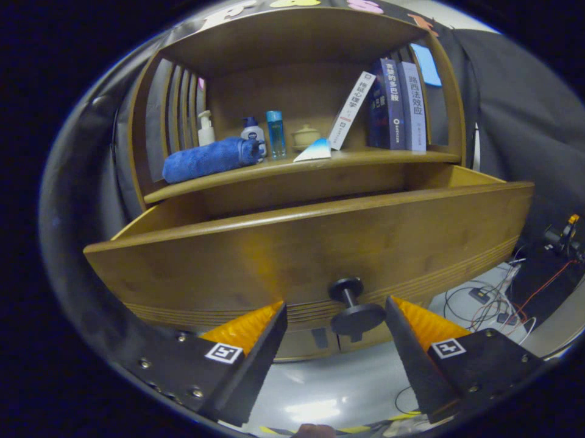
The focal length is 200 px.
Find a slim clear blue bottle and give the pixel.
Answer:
(275, 134)

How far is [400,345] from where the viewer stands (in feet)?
0.267

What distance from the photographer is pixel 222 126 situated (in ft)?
1.678

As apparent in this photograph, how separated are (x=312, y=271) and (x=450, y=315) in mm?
913

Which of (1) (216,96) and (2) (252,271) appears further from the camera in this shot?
(1) (216,96)

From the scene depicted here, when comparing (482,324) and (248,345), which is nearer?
(248,345)

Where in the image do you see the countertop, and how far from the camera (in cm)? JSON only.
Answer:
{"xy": [367, 160], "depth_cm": 24.6}

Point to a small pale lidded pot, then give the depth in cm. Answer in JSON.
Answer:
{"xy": [306, 136], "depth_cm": 44.5}

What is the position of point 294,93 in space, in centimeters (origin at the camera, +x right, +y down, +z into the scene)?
(-2.0, -42.4, 47.9)

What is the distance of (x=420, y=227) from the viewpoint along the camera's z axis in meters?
0.119

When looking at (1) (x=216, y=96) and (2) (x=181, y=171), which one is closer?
(2) (x=181, y=171)

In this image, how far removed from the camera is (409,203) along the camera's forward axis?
0.111m

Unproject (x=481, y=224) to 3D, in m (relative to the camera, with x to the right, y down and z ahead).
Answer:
(0.170, 0.003, 0.122)

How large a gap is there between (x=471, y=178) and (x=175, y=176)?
1.581 feet

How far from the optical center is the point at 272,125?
1.475 ft

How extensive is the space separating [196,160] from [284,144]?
0.267 m

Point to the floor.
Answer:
(331, 383)

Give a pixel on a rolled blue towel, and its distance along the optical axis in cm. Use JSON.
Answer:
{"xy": [209, 158], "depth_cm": 28.8}

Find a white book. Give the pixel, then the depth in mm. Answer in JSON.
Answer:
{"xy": [352, 111], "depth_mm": 364}

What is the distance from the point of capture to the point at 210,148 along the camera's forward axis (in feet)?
0.959

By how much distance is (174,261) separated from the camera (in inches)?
4.91

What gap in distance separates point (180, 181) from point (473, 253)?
43.3 centimetres

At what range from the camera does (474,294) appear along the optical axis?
0.614 m
